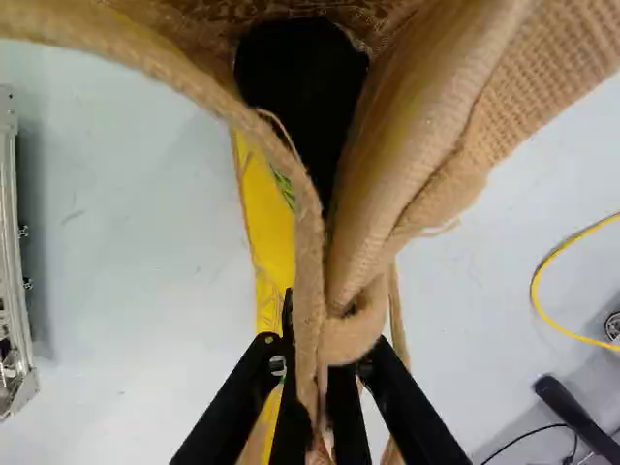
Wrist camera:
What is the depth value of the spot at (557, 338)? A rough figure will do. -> ~59 cm
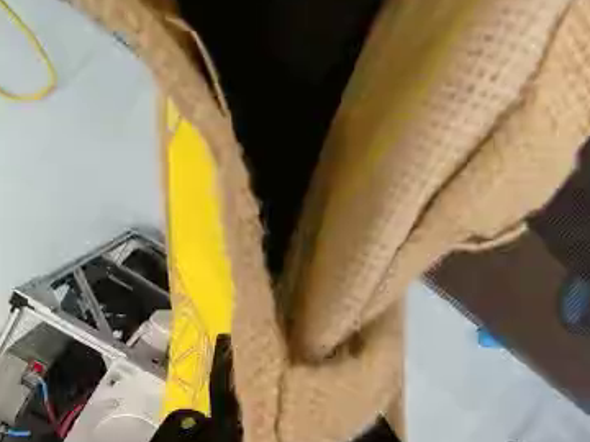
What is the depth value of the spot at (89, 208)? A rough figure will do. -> ~108 cm
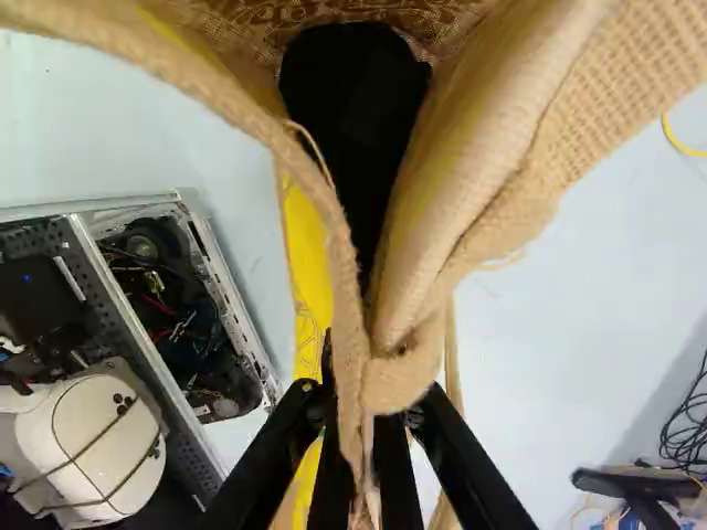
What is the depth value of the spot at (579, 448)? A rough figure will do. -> ~82 cm
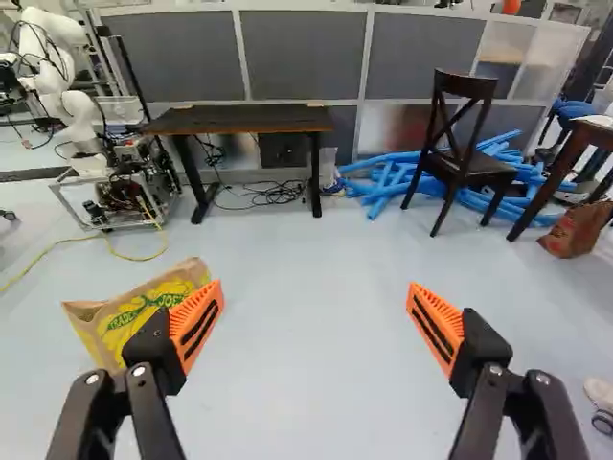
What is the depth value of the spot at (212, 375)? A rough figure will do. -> ~90 cm
